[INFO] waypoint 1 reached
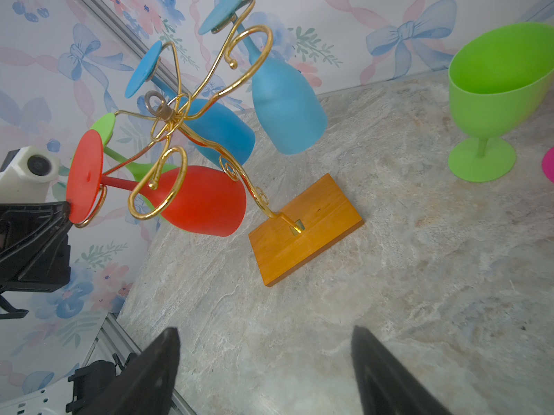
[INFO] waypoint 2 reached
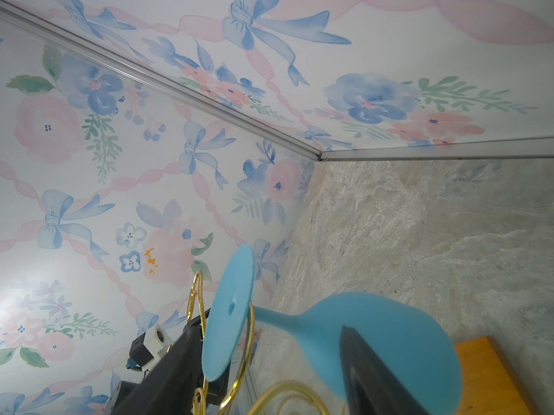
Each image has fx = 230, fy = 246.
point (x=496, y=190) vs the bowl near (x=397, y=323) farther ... Point (x=496, y=190).
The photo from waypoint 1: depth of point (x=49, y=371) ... 61.0 cm.
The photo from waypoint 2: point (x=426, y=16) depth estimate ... 21.4 cm.
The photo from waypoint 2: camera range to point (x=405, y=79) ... 30.4 cm.
